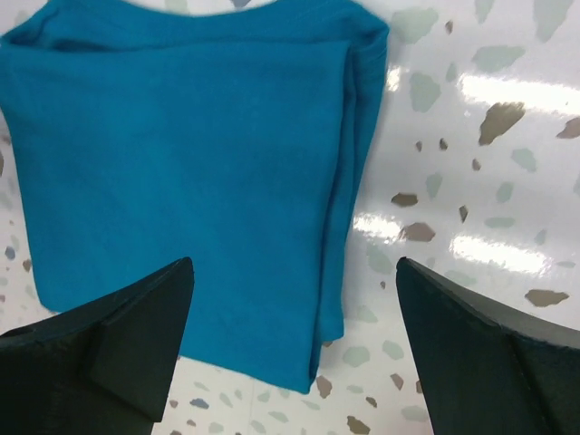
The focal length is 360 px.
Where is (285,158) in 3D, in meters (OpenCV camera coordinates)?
(-0.007, -0.035, 0.191)

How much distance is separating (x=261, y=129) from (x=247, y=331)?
0.411 ft

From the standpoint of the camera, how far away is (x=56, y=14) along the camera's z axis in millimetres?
222

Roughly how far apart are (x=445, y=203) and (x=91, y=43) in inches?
9.25

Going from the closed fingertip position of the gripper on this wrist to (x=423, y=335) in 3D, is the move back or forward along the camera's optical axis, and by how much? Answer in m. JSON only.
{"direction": "back", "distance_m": 0.032}

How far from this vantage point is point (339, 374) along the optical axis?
10.04 inches

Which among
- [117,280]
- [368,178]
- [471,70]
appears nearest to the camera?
[471,70]

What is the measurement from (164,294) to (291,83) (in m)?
0.117

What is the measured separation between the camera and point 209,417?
317 millimetres

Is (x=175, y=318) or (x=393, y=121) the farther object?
(x=393, y=121)

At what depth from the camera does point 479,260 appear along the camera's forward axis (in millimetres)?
197

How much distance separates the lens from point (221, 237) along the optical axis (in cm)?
21.9

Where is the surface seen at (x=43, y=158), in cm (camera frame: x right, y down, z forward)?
(-16.7, -4.3, 23.1)

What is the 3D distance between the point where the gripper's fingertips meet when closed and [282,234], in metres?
0.060

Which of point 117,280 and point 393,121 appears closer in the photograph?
point 393,121

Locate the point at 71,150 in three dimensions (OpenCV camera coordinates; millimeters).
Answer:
(-145, -46, 226)

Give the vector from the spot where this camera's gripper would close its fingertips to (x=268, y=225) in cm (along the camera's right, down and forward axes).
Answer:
(-1.5, -1.7, 5.9)

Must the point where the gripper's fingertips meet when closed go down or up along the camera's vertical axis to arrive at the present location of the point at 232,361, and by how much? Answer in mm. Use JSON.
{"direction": "down", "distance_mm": 73}

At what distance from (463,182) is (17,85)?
0.881 ft

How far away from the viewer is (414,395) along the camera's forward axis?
24.1 centimetres

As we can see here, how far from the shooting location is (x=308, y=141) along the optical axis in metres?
0.183

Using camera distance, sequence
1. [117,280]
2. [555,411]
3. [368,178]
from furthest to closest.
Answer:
1. [117,280]
2. [368,178]
3. [555,411]

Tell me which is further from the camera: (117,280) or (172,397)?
(172,397)

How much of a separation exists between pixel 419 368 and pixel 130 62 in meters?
0.208

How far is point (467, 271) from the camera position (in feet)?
0.662

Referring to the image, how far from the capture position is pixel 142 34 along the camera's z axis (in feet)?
0.691
